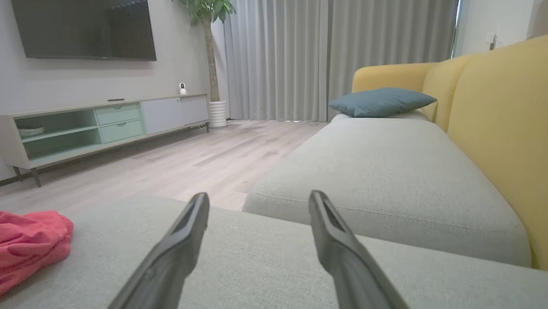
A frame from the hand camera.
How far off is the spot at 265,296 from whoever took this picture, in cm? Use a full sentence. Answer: The camera sees the spot at 265,296 at a depth of 22.8 cm.
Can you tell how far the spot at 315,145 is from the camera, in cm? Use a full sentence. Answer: Seen from the camera, the spot at 315,145 lies at a depth of 88.1 cm.
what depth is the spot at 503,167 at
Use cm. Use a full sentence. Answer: The distance from the camera to the spot at 503,167 is 61.2 cm.
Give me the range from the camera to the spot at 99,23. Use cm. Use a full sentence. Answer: The spot at 99,23 lies at roughly 213.9 cm from the camera.
